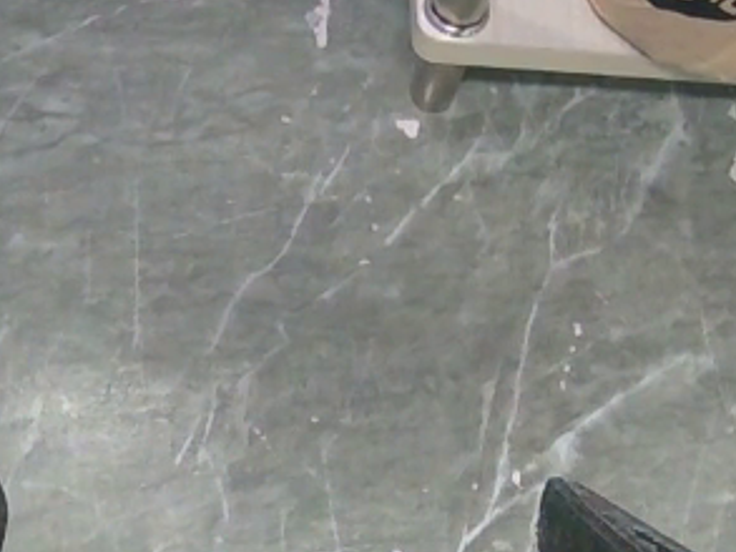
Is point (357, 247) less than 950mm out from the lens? Yes.
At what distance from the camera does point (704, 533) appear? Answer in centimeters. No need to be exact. 45cm.
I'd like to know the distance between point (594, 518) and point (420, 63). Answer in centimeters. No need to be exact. 41cm.
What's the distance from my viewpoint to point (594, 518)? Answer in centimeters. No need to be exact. 13cm.
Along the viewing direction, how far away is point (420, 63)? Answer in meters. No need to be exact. 0.52m.
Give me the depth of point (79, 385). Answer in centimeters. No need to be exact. 44cm.
